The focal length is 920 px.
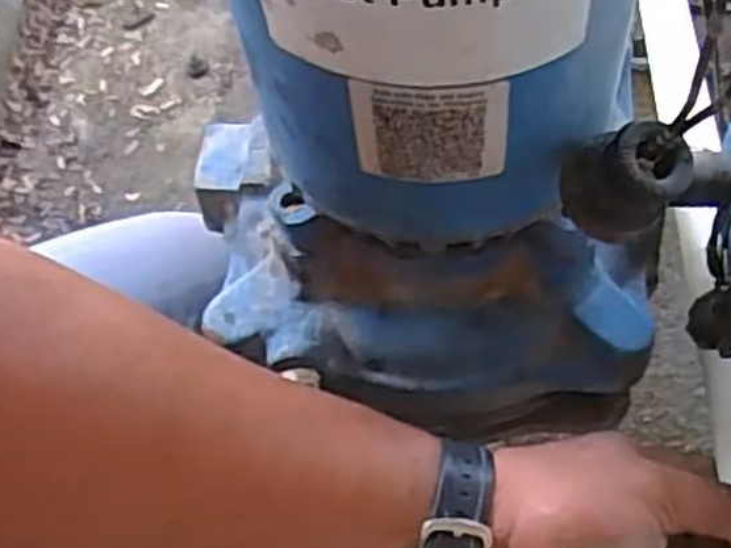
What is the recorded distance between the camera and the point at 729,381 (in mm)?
381

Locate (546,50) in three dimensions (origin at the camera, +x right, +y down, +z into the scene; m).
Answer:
(0.052, -0.065, 0.258)

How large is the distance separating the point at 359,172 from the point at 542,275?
0.101 m

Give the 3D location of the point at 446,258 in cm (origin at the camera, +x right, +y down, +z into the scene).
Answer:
(3.3, -0.7, 36.7)

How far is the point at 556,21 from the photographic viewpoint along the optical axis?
0.247 meters

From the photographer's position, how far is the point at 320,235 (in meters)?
0.367

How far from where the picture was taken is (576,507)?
0.335 metres

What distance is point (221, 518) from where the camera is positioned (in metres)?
0.326

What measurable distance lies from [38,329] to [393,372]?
0.136m

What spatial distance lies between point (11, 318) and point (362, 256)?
12.4 cm

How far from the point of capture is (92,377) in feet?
1.045

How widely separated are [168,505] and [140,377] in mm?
41

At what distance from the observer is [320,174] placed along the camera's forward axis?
1.087 ft

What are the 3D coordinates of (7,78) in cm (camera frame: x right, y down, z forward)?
(-36.4, -20.9, 102.5)

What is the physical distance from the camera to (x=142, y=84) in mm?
1011

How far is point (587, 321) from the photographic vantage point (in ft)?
1.235

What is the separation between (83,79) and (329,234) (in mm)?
736
